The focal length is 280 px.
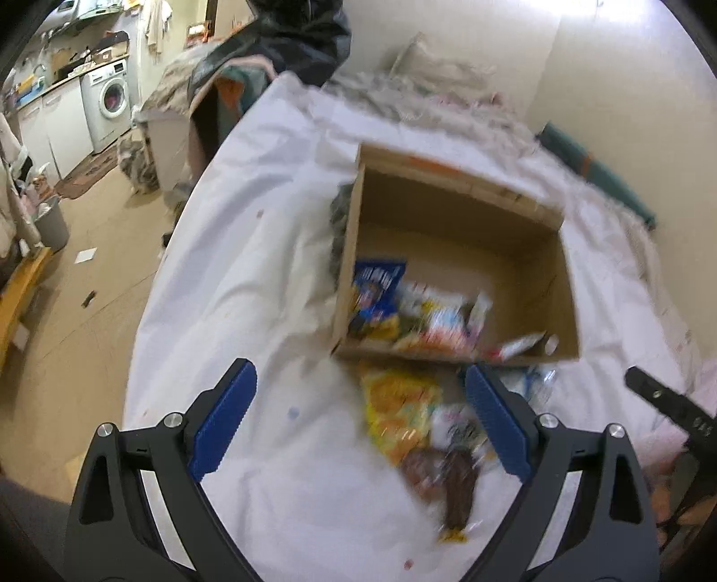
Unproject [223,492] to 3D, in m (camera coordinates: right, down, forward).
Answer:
(-0.116, 0.174, 0.163)

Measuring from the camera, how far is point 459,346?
10.30 inches

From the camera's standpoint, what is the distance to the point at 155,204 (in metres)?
1.029

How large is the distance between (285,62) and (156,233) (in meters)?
0.872

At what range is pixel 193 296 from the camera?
278 mm

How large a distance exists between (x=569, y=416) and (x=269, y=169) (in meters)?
0.584

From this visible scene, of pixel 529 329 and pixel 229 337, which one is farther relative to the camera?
pixel 529 329

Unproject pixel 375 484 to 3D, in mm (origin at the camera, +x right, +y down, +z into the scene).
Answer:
(14, 177, 201)

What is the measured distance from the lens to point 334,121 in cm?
56.7

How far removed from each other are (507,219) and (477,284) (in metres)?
0.098

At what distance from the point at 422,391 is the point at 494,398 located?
0.153 metres

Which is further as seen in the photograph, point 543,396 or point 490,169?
point 490,169

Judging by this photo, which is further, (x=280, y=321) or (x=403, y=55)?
(x=403, y=55)

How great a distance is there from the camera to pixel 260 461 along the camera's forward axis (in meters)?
0.192

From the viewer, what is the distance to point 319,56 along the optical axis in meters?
0.534

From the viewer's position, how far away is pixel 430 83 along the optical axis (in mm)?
1182

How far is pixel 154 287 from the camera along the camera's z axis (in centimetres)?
26.3

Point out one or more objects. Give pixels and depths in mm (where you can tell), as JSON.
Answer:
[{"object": "washing machine", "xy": [110, 96]}, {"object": "blue snack bag", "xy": [377, 287], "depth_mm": 280}, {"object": "yellow bag", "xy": [399, 412], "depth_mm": 218}, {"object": "brown packet", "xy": [457, 488], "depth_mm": 188}, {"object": "open cardboard box", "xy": [466, 224], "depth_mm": 330}]
